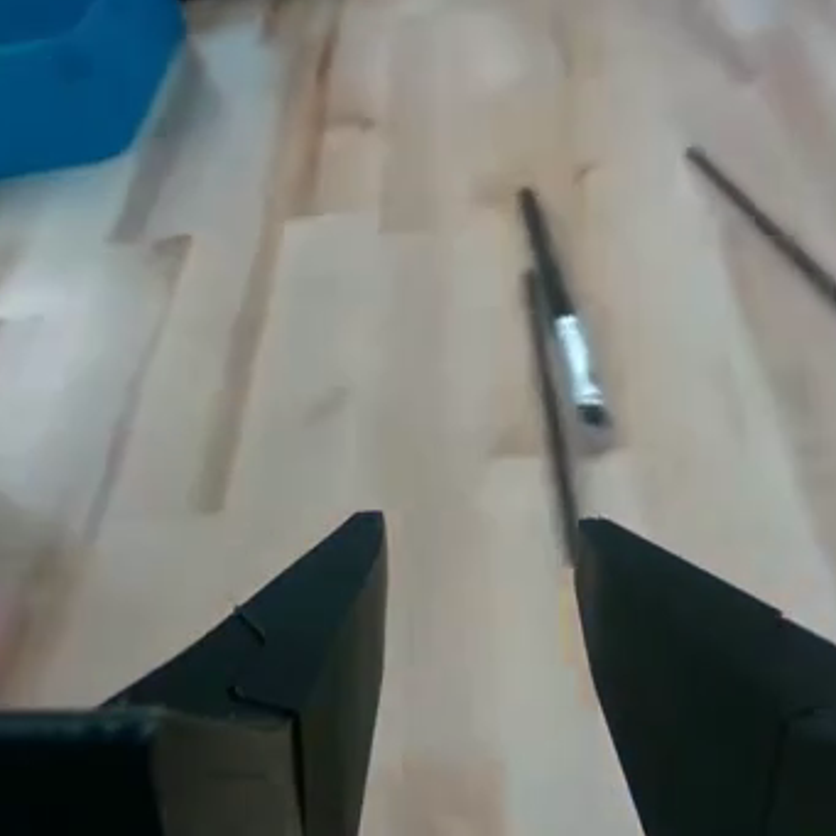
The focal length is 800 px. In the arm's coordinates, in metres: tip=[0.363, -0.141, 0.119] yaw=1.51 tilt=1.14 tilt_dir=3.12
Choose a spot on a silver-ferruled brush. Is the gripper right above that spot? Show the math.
Silver-ferruled brush: at (574, 356)
Spot straight below the gripper: (499, 819)
Error right in the image ≈ 0.038 m
Error up in the image ≈ 0.140 m
Image right, in the arm's axes = (cos(yaw), sin(yaw)) = (cos(1.51), sin(1.51)) = (0.061, 0.998)
Image up, in the arm's axes = (-sin(yaw), cos(yaw)) = (-0.998, 0.061)
Move = error right * image right + error up * image up = 0.038 * (0.061, 0.998) + 0.140 * (-0.998, 0.061) = (-0.137, 0.046) m
New position = tip + move = (0.363, -0.141) + (-0.137, 0.046) = (0.226, -0.095) m
Length of the move = sqrt((-0.137)^2 + 0.046^2) = 0.145 m
Lined up (within 0.02 m)? 0.145 >= 0.02, so no
